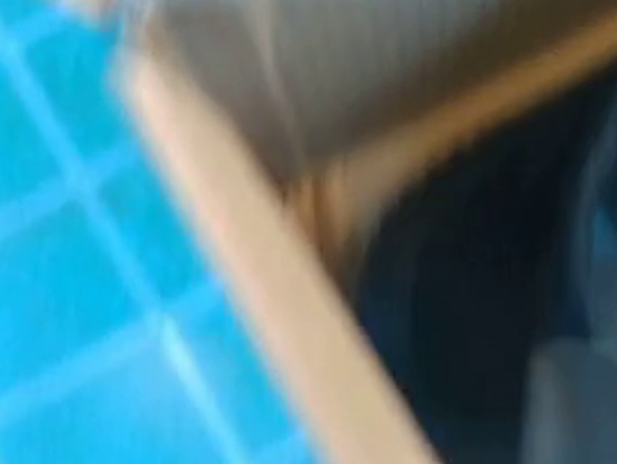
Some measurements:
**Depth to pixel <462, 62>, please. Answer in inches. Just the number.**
11.1

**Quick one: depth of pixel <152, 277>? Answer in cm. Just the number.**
30.4

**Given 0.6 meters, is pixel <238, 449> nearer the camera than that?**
Yes

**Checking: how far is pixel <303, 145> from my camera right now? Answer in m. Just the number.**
0.283

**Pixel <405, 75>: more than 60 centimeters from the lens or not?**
No

